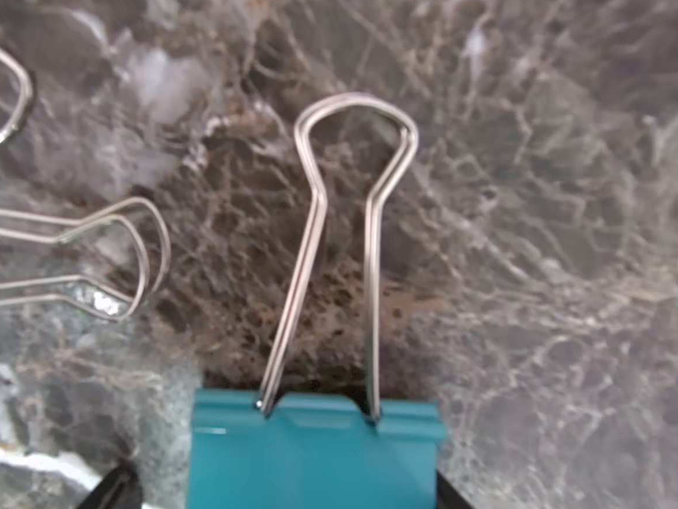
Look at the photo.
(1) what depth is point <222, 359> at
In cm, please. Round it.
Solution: 8
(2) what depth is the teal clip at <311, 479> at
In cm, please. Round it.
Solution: 8
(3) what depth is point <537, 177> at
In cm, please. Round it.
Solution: 8
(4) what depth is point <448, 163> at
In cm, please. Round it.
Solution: 7
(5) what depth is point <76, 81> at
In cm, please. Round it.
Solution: 6
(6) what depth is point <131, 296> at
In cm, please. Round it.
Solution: 7
